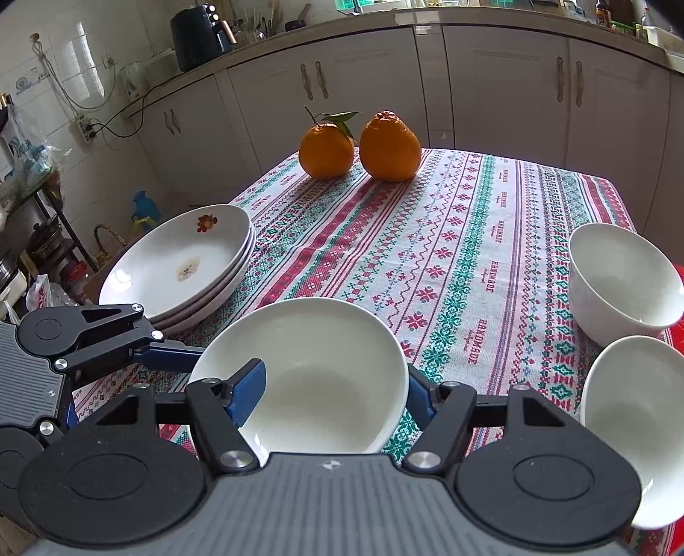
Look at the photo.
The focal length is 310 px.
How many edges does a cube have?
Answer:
A cube has twelve edges.
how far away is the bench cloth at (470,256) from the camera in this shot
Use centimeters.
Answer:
27
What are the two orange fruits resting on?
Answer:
They are resting on a table covered with a patterned cloth.
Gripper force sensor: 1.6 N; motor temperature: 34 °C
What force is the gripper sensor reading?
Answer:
1.6 N
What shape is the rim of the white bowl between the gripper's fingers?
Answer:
Round
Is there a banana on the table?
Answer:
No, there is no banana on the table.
